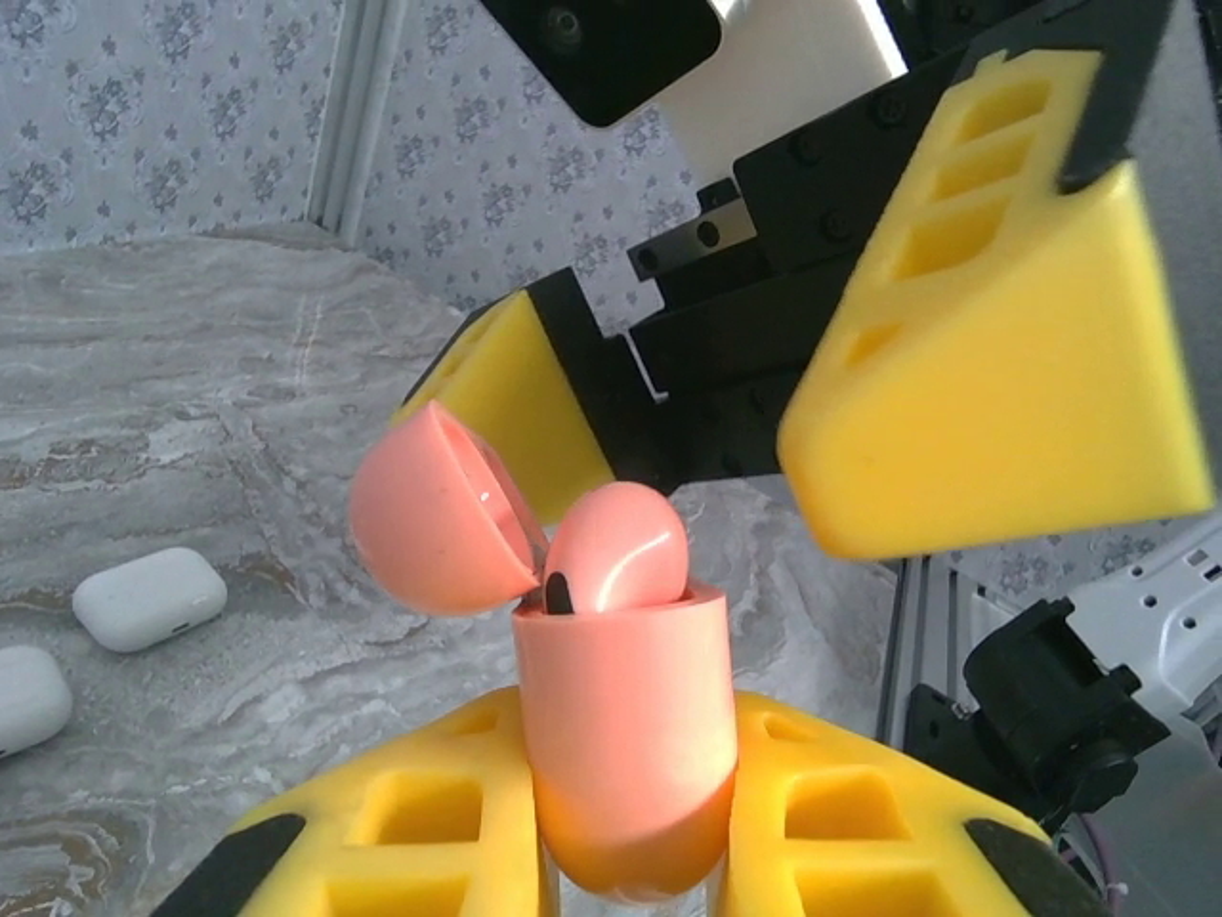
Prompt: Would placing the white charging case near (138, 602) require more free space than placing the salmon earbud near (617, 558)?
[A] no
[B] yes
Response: B

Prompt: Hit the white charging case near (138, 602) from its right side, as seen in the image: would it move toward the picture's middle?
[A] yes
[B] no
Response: B

